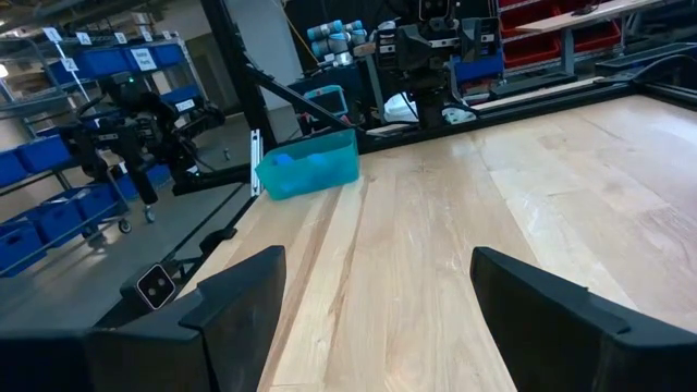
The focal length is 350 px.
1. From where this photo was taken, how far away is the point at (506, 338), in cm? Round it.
The point at (506, 338) sits about 9 centimetres away.
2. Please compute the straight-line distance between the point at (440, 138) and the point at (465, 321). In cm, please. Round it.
I'd say 49 centimetres.
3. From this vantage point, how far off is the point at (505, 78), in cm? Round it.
Its depth is about 382 centimetres.
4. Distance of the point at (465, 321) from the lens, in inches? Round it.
Close to 11 inches.
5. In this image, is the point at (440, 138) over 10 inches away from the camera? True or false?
True
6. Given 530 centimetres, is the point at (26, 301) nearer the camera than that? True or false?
True
